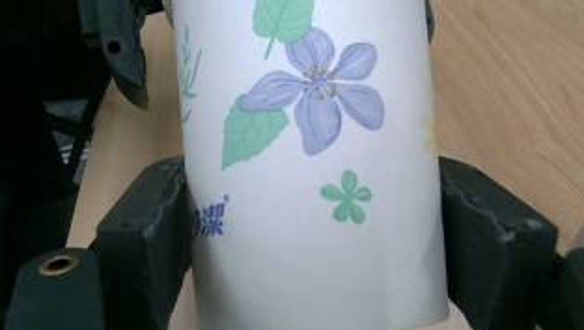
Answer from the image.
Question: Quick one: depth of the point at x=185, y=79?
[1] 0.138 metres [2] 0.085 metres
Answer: 2

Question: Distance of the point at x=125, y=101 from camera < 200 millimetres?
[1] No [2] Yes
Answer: 1

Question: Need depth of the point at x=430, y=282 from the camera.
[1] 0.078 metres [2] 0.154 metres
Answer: 1

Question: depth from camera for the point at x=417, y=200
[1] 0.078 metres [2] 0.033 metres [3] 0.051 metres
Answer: 1

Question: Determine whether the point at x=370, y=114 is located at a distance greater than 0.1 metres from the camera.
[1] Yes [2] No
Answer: 2

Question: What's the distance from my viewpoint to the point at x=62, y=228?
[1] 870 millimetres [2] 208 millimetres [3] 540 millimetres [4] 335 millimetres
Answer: 4

